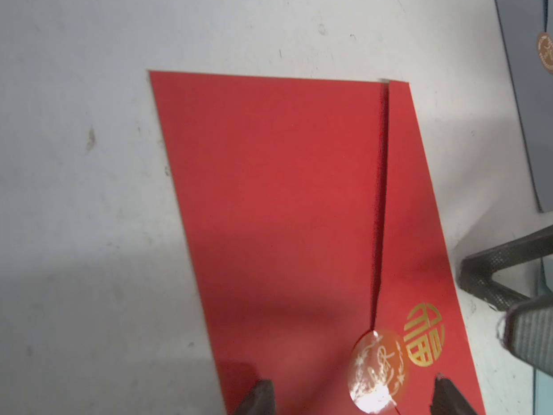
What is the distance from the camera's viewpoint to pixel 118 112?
0.105 meters

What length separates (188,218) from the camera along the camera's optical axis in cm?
10.5

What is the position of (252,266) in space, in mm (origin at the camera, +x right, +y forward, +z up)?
(-7, 109, -20)

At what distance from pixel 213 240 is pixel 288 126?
0.050m

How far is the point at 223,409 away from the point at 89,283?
53 millimetres

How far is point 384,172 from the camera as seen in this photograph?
133 millimetres

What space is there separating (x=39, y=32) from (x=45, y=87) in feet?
0.050

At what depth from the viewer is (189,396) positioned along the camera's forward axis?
97 mm

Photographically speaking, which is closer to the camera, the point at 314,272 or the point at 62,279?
the point at 62,279

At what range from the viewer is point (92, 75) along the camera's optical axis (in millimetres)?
105

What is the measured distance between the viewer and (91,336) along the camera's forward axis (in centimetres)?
9.4

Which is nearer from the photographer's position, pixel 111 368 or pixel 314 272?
pixel 111 368

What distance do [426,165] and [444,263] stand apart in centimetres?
4.8

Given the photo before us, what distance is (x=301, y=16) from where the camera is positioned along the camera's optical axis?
0.132 meters

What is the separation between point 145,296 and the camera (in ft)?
0.323

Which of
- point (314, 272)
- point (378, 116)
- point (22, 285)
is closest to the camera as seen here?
point (22, 285)

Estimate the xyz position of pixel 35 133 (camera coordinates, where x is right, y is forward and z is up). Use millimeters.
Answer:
(-63, 98, 19)

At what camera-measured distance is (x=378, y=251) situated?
4.97 inches

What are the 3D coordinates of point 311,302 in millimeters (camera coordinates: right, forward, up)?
(15, 113, -34)

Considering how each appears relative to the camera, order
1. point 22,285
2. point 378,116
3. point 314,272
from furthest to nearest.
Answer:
point 378,116, point 314,272, point 22,285

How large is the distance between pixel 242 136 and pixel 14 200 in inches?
2.49

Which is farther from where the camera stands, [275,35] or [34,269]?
[275,35]

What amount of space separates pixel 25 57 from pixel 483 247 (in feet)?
0.648
